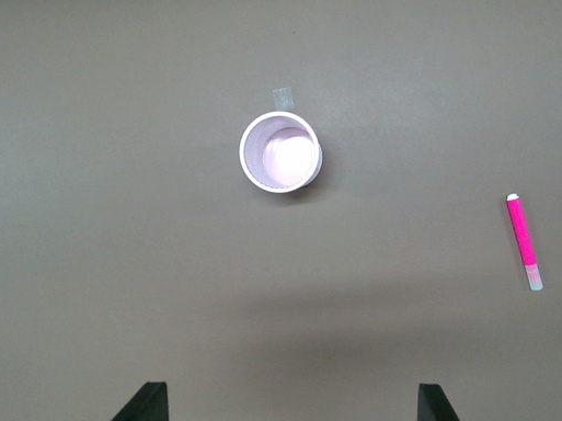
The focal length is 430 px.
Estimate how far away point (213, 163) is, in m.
0.57
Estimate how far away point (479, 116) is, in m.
0.55
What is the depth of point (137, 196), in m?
0.59
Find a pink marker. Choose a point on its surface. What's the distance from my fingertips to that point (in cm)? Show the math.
Where the fingertips would meet: at (294, 393), depth: about 16.4 cm
Pink marker: at (516, 211), depth: about 54.9 cm
Ahead = object depth - fingertip depth = 54.9 - 16.4 = 38.5 cm
Right of the fingertips: about 26.4 cm
Down from the fingertips: about -9.1 cm
Total distance = sqrt(ahead^2 + right^2 + down^2) = sqrt(38.5^2 + 26.4^2 + (-9.1)^2) = 47.6 cm
